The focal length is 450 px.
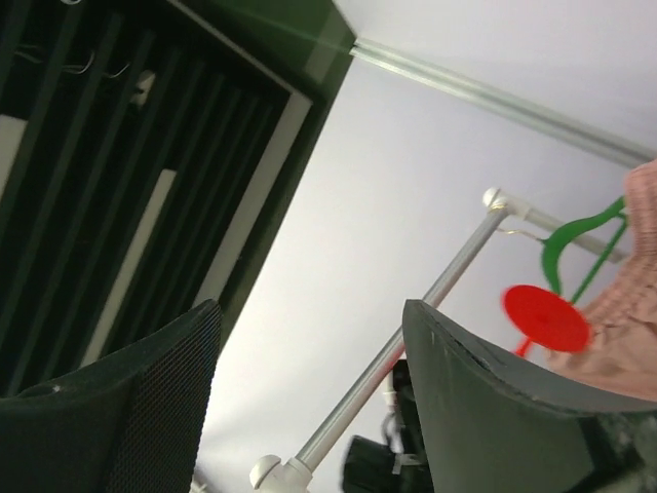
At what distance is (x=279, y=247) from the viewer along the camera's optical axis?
3.154 feet

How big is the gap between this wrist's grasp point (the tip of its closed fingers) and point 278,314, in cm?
83.1

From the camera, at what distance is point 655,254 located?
1.675ft

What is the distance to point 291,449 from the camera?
37.31 inches

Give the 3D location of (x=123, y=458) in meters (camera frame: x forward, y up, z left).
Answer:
(0.074, -0.036, 0.035)

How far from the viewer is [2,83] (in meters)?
1.324

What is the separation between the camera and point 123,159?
1841 millimetres

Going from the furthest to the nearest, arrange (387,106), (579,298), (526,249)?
(387,106) > (526,249) > (579,298)

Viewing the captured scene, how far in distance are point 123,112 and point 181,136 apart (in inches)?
13.54

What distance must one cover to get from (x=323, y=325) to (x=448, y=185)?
369mm

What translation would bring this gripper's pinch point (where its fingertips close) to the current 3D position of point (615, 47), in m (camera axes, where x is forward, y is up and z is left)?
(0.294, 0.215, -0.287)

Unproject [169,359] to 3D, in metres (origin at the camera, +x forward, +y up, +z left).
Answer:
(0.097, -0.025, 0.035)

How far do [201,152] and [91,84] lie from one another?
0.689 m

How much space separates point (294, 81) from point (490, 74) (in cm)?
175.1

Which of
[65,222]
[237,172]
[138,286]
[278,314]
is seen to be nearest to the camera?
[278,314]

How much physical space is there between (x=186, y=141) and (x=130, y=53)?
1.608ft

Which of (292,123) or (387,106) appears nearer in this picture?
(387,106)

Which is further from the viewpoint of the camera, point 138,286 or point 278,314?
point 138,286

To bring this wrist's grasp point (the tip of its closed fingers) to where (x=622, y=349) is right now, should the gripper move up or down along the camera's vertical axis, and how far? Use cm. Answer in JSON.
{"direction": "down", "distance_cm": 11.6}

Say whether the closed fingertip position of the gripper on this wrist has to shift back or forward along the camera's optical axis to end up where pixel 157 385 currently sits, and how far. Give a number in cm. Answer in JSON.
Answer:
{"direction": "back", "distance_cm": 6.0}

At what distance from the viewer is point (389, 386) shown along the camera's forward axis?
1.876 feet

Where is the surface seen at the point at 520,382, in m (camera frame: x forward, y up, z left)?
(0.079, -0.024, -0.034)

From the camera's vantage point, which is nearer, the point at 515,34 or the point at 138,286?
the point at 515,34

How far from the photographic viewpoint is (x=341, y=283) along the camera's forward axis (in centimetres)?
90.0

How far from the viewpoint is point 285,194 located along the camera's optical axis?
2601mm

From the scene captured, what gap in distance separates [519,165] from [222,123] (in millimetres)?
1751

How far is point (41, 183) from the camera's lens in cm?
160.3
